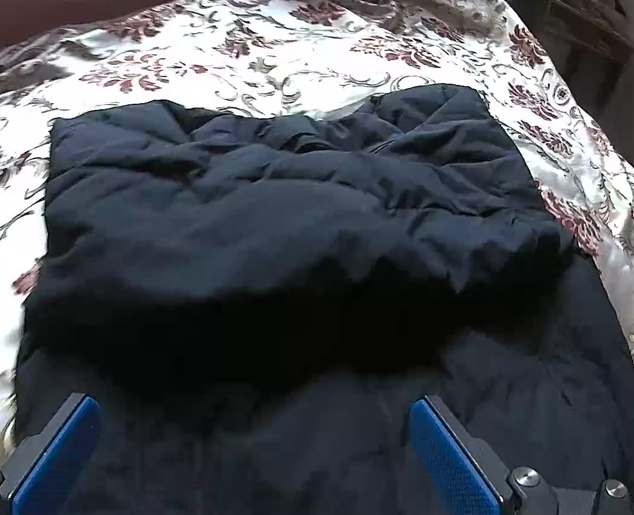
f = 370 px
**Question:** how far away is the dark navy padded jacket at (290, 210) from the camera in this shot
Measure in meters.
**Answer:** roughly 0.240 meters

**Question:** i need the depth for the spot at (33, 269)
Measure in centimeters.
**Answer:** roughly 23.6 centimeters

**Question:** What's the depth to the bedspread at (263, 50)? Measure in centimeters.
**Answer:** roughly 59.6 centimeters

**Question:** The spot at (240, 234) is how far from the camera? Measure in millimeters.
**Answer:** roughly 218 millimeters

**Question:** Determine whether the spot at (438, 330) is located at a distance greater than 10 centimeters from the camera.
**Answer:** yep

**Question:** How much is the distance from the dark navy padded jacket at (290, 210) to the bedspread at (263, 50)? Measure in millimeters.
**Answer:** roughly 499 millimeters

